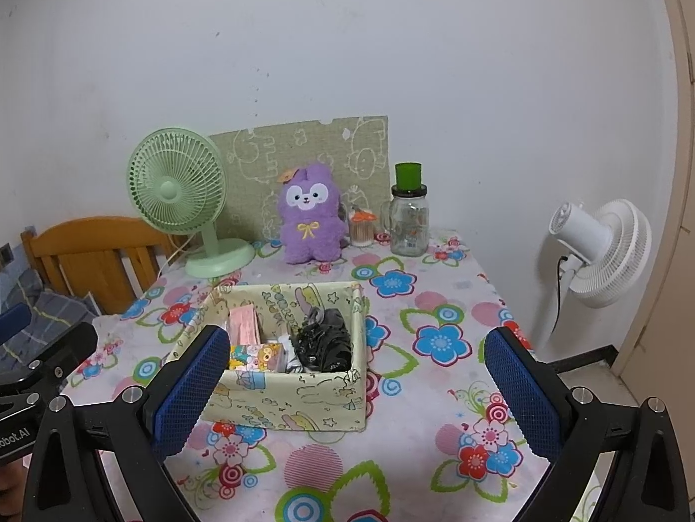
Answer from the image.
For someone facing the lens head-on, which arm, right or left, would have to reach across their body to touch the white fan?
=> Right.
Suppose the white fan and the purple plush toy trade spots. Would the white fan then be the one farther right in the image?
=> No.
